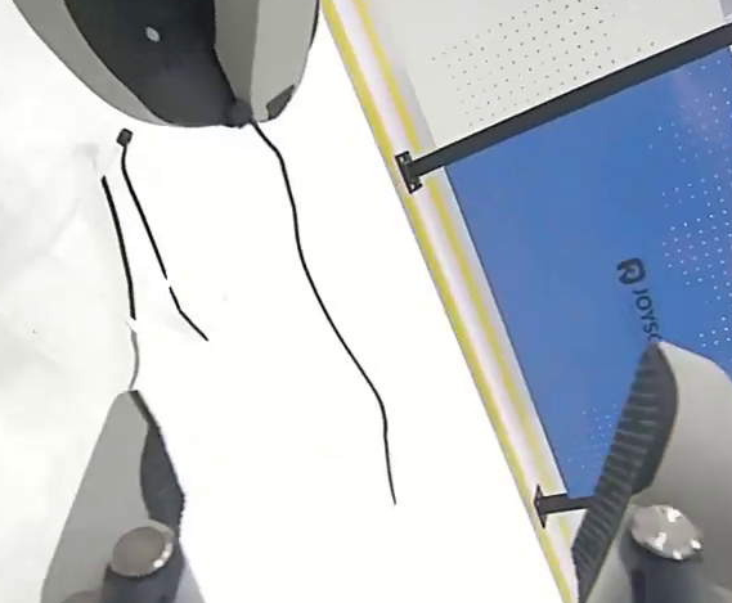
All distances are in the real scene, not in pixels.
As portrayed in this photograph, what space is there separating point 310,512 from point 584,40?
6.090 feet

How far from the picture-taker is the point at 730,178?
72.54 inches

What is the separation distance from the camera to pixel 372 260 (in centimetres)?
44.0

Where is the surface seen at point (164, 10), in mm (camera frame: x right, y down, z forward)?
(-38, -52, 119)

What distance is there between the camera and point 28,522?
0.642 feet

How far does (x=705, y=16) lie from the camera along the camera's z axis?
1685mm

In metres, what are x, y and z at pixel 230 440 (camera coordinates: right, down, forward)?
(-0.064, 0.065, 0.279)

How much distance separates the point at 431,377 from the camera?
18.70 inches

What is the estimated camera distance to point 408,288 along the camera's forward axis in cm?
47.9

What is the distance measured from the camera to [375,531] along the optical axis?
0.355 metres

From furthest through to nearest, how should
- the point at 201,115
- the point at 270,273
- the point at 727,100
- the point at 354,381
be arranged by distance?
the point at 727,100
the point at 354,381
the point at 270,273
the point at 201,115

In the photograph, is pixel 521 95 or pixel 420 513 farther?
pixel 521 95

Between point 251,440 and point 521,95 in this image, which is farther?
point 521,95

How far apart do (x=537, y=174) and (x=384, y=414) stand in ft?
5.940

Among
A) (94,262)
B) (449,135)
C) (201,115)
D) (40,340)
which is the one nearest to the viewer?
(201,115)

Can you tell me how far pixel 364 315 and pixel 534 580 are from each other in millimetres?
324

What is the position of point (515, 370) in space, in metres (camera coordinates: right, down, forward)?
(0.557, 0.307, 2.454)

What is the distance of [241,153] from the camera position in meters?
0.345

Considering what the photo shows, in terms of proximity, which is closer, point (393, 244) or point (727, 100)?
point (393, 244)

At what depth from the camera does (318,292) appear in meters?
0.372

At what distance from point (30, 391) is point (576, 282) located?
2.129m

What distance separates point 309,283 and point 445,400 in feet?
0.574

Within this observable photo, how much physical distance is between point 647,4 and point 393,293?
1.690 metres
